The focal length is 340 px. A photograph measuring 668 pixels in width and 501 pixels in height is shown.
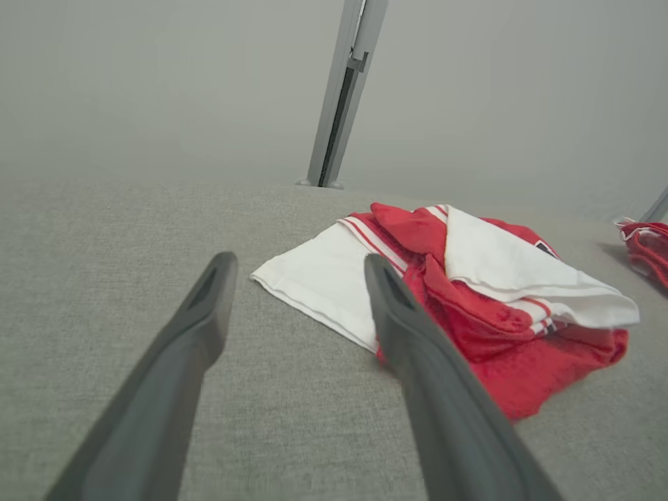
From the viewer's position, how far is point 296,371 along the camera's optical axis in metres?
0.197

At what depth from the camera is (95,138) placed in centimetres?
57.0

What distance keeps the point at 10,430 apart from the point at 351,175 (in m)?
0.702

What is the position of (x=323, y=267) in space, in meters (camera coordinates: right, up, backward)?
(-0.009, -0.013, -0.275)

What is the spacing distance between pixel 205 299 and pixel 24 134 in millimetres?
709

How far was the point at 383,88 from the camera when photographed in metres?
0.668

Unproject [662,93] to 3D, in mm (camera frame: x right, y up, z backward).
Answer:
(803, 383, -829)

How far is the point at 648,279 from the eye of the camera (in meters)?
0.403

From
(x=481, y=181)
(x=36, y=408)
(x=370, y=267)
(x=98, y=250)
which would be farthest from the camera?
(x=481, y=181)

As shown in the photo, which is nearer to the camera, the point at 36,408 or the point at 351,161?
the point at 36,408

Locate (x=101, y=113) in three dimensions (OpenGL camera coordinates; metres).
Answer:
(-0.401, 0.237, -0.549)

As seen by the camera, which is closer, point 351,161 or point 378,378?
point 378,378

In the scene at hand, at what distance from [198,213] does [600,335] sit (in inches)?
12.47

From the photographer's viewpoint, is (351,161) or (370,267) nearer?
(370,267)

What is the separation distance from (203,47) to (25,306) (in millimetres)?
509

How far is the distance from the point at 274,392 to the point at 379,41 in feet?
2.100

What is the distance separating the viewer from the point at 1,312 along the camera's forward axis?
0.589 ft

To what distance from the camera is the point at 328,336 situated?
0.728 feet

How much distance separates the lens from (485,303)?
0.719ft

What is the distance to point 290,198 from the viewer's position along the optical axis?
1.243 feet

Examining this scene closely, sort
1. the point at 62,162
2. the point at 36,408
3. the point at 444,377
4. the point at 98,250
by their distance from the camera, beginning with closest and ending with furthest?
the point at 444,377 → the point at 36,408 → the point at 98,250 → the point at 62,162

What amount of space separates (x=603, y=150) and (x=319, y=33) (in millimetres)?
795

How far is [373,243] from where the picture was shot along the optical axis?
0.316m
